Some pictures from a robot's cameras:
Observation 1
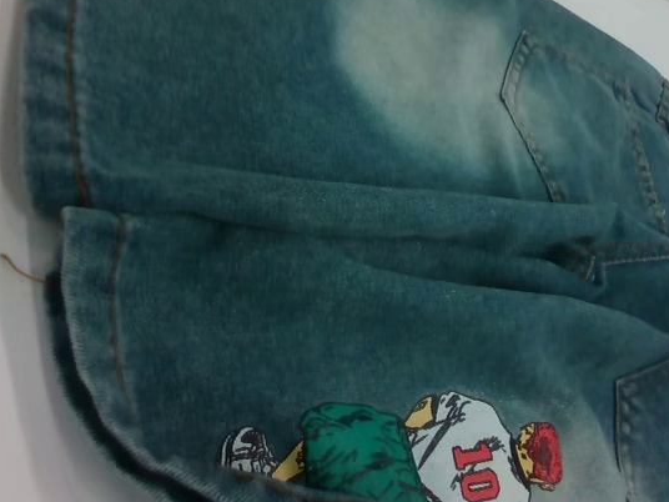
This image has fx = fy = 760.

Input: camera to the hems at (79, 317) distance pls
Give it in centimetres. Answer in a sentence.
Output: The distance between the lens and the hems at (79, 317) is 19.1 centimeters.
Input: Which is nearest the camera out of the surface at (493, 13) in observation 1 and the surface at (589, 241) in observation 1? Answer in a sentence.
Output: Of the surface at (493, 13) in observation 1 and the surface at (589, 241) in observation 1, the camera is closer to the surface at (589, 241) in observation 1.
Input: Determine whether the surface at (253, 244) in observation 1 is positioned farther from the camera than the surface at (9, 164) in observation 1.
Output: Yes.
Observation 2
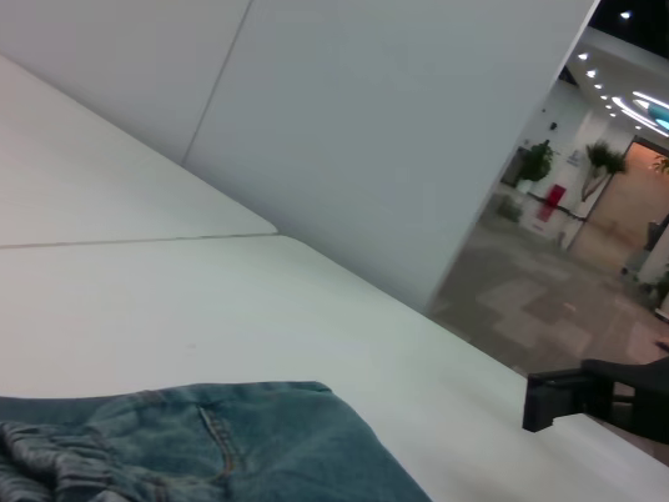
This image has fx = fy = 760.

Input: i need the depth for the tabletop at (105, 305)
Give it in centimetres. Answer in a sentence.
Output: The tabletop at (105, 305) lies at roughly 52.7 centimeters from the camera.
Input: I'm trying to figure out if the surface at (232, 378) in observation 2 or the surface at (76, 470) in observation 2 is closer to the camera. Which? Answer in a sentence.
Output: Looking at the surface at (232, 378) in observation 2 and the surface at (76, 470) in observation 2, what sits nearer the lens is the surface at (76, 470) in observation 2.
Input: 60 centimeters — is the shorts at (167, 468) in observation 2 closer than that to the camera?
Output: Yes.
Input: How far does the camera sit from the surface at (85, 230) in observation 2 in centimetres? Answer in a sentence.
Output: In camera coordinates, the surface at (85, 230) in observation 2 has a depth of 64.1 centimeters.
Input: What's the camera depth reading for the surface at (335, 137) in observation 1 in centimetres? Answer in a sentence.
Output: From the lens, the surface at (335, 137) in observation 1 is about 29.3 centimeters away.
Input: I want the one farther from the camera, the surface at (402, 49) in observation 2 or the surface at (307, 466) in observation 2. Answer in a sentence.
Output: Comparing the surface at (307, 466) in observation 2 and the surface at (402, 49) in observation 2, the more distant object is the surface at (402, 49) in observation 2.
